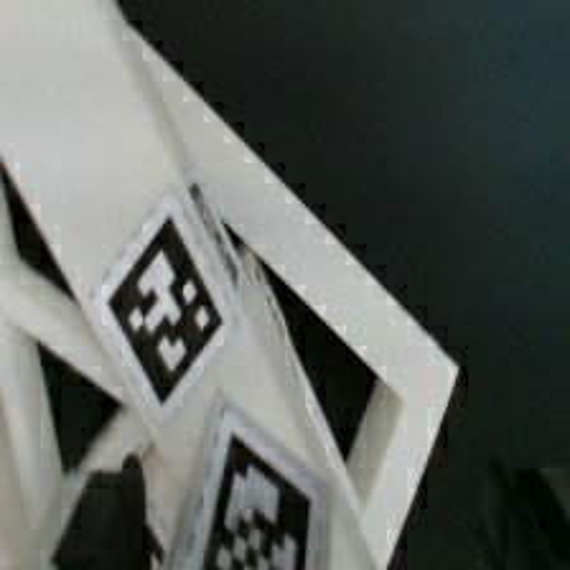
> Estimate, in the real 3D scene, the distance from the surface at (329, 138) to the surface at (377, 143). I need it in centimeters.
2.4 centimeters.
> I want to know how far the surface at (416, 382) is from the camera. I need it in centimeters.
18.3 centimeters.
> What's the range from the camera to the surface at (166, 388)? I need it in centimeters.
10.0 centimeters.
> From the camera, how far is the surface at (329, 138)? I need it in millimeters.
194 millimeters.
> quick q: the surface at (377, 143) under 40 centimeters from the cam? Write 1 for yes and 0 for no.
1
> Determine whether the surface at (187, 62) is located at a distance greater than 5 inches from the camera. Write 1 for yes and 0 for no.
1
